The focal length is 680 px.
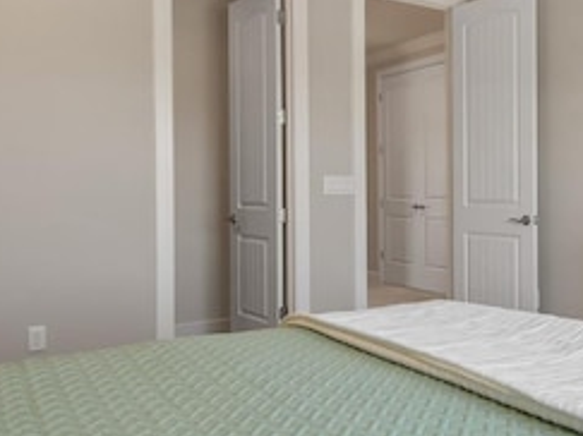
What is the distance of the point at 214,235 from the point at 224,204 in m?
0.24

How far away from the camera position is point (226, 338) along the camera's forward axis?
6.23 feet

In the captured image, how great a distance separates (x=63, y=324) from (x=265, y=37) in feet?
6.49

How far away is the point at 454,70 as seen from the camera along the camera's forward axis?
4.36m

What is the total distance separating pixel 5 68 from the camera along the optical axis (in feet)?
11.1

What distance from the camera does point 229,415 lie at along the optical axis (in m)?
1.28

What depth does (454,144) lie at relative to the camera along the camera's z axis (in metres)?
4.39

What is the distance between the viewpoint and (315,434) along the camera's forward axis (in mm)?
1153

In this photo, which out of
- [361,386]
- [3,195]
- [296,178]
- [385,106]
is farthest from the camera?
[385,106]

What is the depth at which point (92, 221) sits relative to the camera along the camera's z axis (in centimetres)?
356

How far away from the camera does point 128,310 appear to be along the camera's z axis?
144 inches

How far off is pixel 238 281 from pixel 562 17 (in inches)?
107

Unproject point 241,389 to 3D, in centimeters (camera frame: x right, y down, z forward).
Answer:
(-9, 34, 144)

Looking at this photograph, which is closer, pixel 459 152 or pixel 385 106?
pixel 459 152

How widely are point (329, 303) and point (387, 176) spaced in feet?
10.6

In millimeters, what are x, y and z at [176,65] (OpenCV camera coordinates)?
(-786, -1112, 5084)

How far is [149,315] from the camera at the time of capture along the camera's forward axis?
3.70m

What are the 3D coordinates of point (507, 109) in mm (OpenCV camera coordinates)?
(1318, -666, 3948)

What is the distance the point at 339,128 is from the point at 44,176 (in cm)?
163

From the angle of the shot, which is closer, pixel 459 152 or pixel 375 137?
pixel 459 152

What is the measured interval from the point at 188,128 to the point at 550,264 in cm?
276

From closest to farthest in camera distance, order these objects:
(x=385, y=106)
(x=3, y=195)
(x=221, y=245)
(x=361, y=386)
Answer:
(x=361, y=386)
(x=3, y=195)
(x=221, y=245)
(x=385, y=106)

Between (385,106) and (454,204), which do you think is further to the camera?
(385,106)
